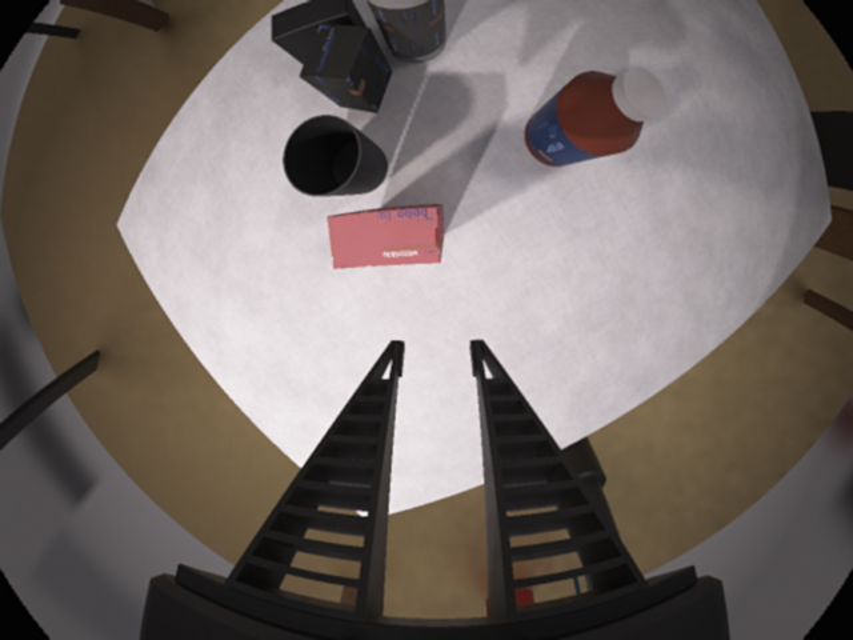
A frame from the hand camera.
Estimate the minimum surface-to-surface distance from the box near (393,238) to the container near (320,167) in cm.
1.7
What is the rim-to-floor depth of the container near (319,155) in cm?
9.7
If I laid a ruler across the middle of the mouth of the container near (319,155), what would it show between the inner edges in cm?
5.8
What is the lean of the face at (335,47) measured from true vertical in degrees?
90
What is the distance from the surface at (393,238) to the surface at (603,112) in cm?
14.8
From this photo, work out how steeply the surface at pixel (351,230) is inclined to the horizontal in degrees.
0
